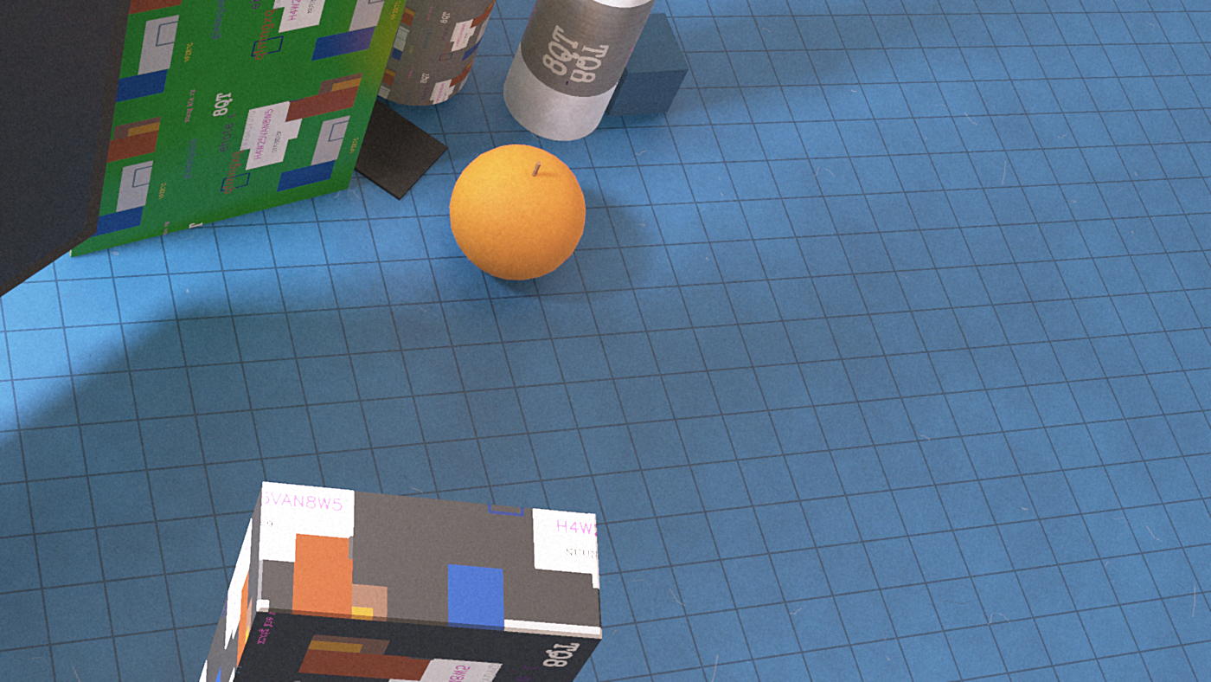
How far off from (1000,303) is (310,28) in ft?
1.504

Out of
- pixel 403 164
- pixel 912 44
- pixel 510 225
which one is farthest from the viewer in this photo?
pixel 912 44

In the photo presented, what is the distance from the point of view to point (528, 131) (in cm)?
114.4

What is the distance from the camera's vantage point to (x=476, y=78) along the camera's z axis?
115.4cm

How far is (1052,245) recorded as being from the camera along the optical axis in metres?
1.217

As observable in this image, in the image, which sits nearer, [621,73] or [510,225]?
[510,225]

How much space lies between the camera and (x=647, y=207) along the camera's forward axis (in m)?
1.139

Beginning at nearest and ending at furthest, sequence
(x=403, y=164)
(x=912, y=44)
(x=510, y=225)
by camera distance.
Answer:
1. (x=510, y=225)
2. (x=403, y=164)
3. (x=912, y=44)

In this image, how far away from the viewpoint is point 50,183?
2.807 ft

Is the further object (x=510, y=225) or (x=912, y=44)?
(x=912, y=44)

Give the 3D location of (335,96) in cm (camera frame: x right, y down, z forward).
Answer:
(-13.6, -12.3, 100.1)

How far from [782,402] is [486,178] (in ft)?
0.673

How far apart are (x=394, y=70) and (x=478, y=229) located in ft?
0.396

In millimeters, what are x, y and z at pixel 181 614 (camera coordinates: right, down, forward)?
(-196, 127, 922)

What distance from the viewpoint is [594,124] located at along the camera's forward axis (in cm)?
115.0

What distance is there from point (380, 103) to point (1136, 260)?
475 millimetres

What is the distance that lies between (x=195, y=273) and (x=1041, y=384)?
19.04 inches

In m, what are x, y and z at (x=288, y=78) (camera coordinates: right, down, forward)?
(-0.154, -0.127, 0.968)

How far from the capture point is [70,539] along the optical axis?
0.926 m

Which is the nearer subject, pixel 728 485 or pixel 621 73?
pixel 728 485

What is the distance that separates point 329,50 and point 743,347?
290 millimetres

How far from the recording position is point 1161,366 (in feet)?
3.900

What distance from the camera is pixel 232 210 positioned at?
104.4 centimetres
